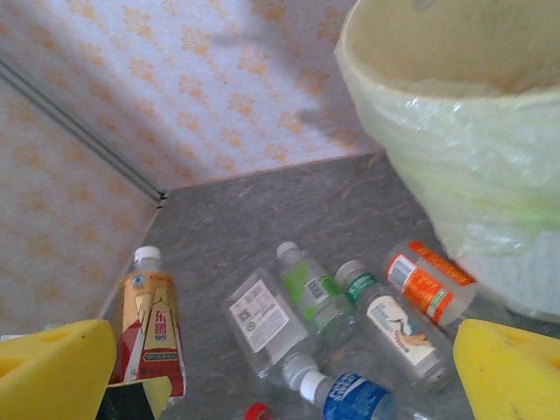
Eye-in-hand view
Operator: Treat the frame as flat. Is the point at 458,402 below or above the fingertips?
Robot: The point at 458,402 appears below the fingertips in the frame.
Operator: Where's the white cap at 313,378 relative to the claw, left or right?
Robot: Right, I think.
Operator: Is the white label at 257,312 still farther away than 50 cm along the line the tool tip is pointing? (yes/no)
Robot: no
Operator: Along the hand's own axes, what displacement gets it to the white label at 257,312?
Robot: Move 3.5 cm left, 25.4 cm down and 28.0 cm forward.
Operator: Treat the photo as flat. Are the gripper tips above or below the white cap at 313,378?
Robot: The gripper tips appear above the white cap at 313,378 in the photo.
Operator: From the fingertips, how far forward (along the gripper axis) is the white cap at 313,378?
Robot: About 18.4 cm.
